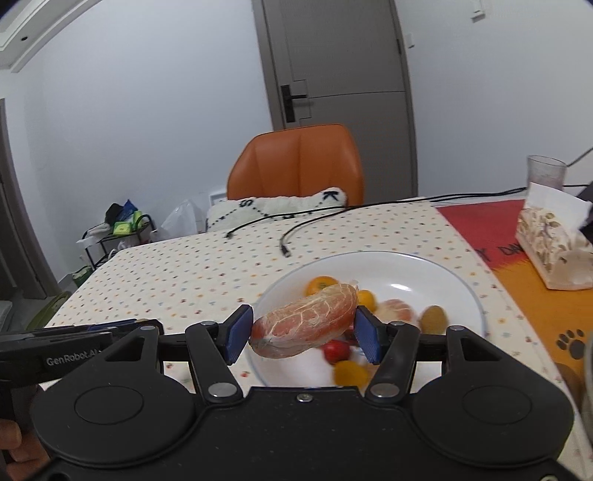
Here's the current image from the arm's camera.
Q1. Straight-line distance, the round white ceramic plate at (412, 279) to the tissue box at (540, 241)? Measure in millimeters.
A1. ~199 millimeters

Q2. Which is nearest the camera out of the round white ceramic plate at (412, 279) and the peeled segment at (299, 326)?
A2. The peeled segment is closer to the camera.

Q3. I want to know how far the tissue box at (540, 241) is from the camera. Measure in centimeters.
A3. I'd estimate 26.5 centimeters.

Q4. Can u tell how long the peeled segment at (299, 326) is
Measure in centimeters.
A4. Around 5.5 centimeters long.

